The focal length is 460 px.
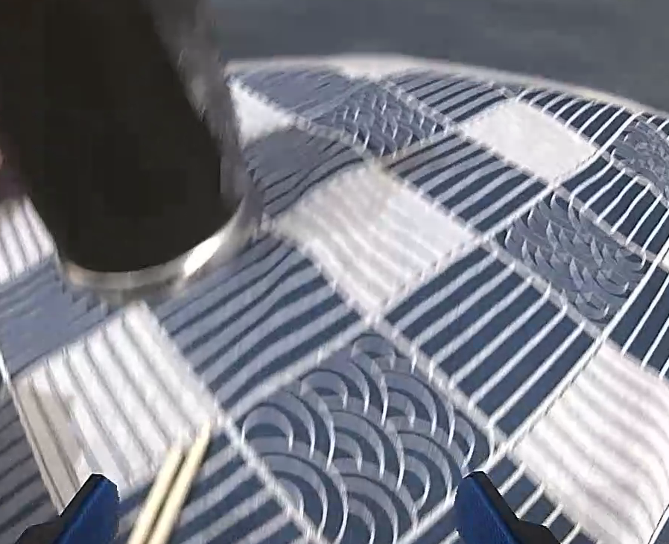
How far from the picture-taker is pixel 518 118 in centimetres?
29.9

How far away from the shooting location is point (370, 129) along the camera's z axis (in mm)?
284

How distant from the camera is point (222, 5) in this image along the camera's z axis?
0.313 metres

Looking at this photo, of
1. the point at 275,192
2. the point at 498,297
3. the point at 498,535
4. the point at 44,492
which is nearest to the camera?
the point at 498,535

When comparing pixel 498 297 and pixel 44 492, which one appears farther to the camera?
pixel 498 297

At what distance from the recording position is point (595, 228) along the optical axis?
0.757ft

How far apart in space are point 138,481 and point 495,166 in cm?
25.0

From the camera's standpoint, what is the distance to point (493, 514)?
0.086 m

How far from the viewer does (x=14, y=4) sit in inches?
3.81

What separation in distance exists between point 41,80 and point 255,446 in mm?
149

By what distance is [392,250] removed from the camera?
217 millimetres

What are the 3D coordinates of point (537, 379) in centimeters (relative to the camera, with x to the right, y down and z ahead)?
(8.4, 4.0, 17.2)

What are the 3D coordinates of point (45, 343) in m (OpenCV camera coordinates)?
(-0.137, 0.030, 0.186)

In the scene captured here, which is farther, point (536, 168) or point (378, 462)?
point (536, 168)

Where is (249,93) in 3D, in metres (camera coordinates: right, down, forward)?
(-0.059, -0.136, 0.325)

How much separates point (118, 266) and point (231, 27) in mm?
242

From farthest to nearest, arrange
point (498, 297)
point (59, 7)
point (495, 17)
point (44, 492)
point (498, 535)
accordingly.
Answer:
1. point (495, 17)
2. point (498, 297)
3. point (44, 492)
4. point (59, 7)
5. point (498, 535)

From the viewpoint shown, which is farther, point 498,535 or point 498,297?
point 498,297

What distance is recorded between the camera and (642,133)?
0.294 m

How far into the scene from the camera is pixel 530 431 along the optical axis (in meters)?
0.157

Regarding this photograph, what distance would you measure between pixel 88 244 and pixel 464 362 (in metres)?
0.166

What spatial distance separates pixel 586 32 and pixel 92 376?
40.6 centimetres

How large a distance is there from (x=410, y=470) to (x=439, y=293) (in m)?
0.080
